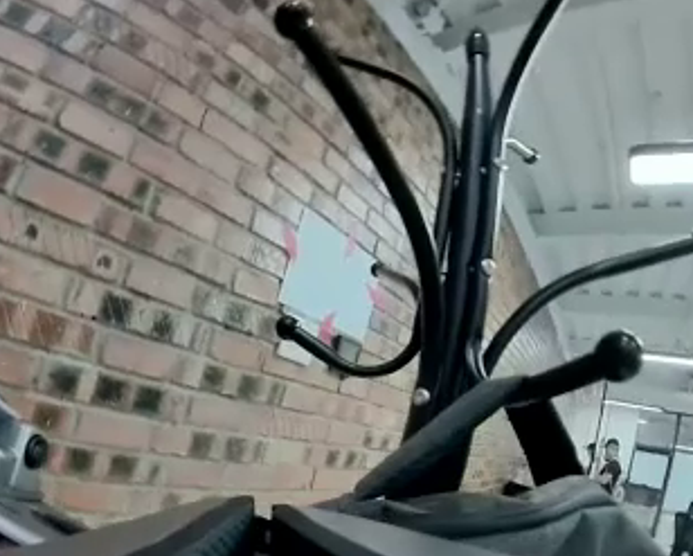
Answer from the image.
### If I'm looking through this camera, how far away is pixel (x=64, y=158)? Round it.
Around 38 cm

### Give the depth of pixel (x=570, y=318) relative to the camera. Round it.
Around 335 cm

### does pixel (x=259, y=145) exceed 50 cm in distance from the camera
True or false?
True

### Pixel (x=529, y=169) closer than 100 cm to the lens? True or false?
False

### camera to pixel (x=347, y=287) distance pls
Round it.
Around 81 cm

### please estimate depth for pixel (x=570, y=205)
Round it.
Around 229 cm

